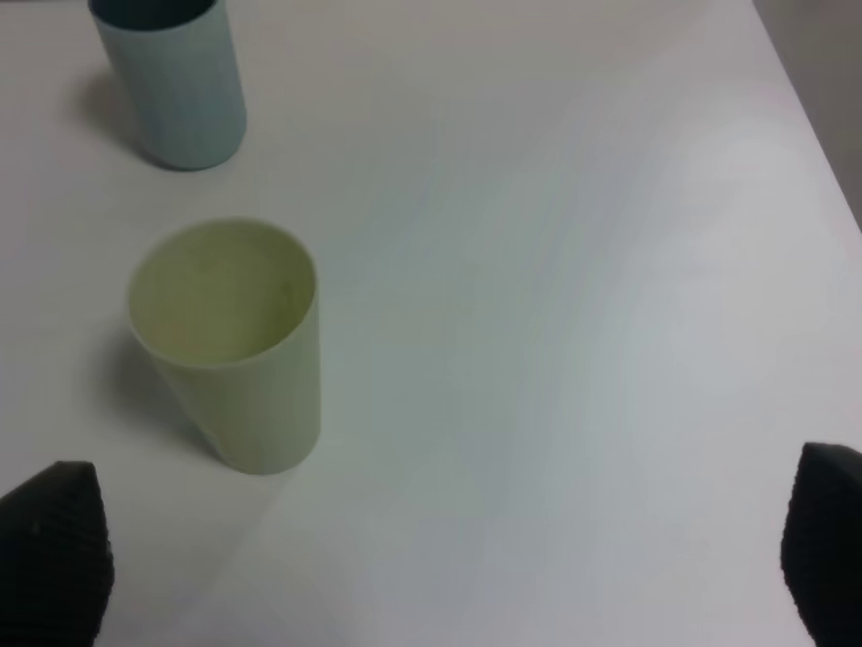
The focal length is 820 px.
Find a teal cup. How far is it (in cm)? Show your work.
Pixel: (169, 47)
Edges: (125, 89), (236, 66)
Span in pixels = √((236 − 125)² + (89 − 66)²) = 113 px
Physical span ≈ 6.2 cm
Depth = focal length × physical span ÷ span in pixels = 820 × 6.2 ÷ 113 = 45.0 cm
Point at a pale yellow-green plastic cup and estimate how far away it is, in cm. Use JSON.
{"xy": [222, 297], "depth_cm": 36.7}
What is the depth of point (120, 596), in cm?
36.3
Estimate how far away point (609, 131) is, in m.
0.559
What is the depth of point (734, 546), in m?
0.392
